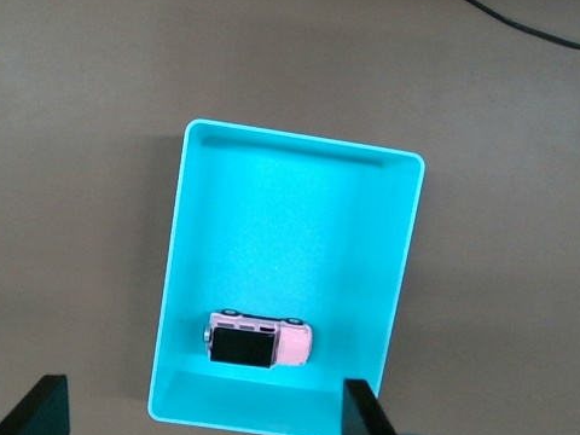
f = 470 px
Which way should the end effector shift to line up with the toy at column 238, row 337, left or right? Answer: right
What is the projected distance from the fingertips to the toy at column 238, row 337 along the approach direction, in centimeters? Answer: roughly 36.1 centimeters
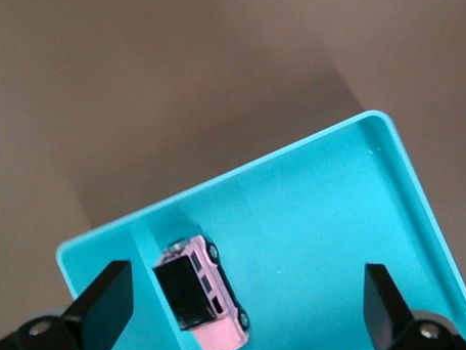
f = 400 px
Which way should the end effector shift to line up with the pink jeep toy, left or right? Answer: left
What is the projected distance from the fingertips to the pink jeep toy along the approach direction, in centimeters? Answer: roughly 21.1 centimeters
